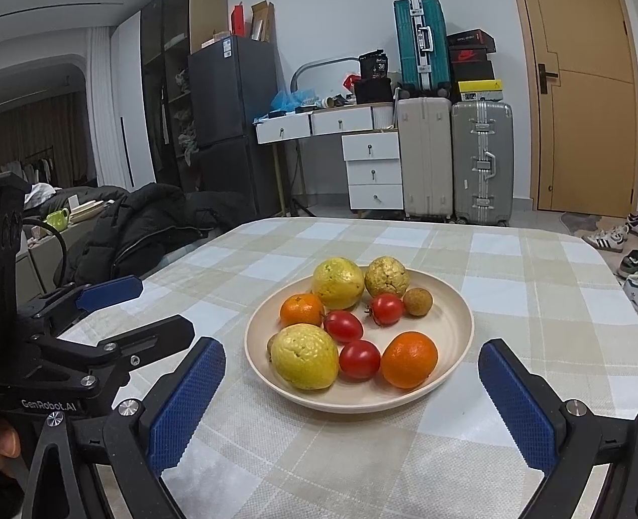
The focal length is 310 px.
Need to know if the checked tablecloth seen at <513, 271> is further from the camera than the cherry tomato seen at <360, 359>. yep
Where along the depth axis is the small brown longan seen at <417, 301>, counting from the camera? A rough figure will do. The depth is 0.29 m.
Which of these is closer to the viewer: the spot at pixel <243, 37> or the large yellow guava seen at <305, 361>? The large yellow guava seen at <305, 361>, by the look of it.
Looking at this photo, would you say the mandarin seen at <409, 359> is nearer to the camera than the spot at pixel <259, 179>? yep
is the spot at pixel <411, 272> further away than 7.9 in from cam yep
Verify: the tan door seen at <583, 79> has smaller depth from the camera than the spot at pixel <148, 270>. nope
